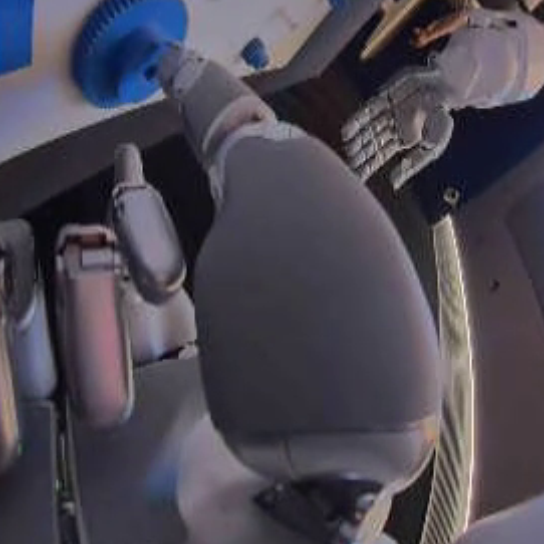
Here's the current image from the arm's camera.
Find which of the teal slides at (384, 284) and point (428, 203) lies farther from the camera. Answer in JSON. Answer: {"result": null}
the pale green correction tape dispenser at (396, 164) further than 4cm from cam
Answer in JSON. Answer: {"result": null}
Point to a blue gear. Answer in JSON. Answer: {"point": [127, 41]}
